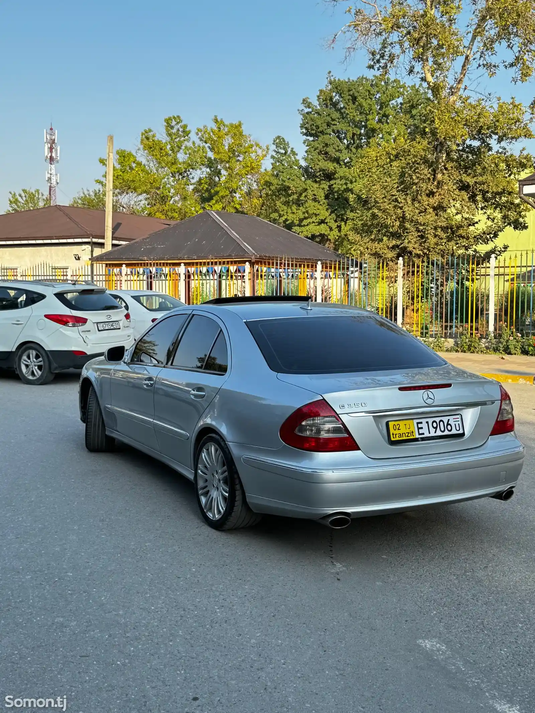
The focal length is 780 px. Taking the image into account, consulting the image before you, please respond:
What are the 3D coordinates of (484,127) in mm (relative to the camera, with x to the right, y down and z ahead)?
(6691, -7078, 24156)

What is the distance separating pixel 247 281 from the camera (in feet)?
81.5

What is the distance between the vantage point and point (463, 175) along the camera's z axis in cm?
2541

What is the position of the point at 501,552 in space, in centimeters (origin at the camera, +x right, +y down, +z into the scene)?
(142, 119, 475)

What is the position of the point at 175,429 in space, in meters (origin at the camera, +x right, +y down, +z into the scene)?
(-0.67, 0.53, 5.70)

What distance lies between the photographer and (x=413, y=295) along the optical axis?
20.7 metres

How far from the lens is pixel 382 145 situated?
88.6 ft

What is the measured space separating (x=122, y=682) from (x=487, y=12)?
2541cm

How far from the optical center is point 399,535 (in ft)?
16.7

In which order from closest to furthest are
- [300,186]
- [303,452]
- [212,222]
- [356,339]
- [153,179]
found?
[303,452] → [356,339] → [212,222] → [300,186] → [153,179]

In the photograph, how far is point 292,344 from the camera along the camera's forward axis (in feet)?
16.7

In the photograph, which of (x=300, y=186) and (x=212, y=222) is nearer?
(x=212, y=222)

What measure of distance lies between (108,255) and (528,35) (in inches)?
741

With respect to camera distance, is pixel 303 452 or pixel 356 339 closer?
pixel 303 452

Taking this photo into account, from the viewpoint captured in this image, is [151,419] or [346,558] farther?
[151,419]

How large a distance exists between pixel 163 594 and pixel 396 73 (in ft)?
82.7

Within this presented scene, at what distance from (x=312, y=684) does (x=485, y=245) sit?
4091 cm

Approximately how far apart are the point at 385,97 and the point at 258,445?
172 ft

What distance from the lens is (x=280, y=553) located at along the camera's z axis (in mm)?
4777

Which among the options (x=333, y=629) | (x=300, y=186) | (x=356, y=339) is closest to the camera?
(x=333, y=629)

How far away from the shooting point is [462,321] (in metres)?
19.7

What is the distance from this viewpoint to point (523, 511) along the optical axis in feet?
18.4

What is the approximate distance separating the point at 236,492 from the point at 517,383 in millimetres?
9931
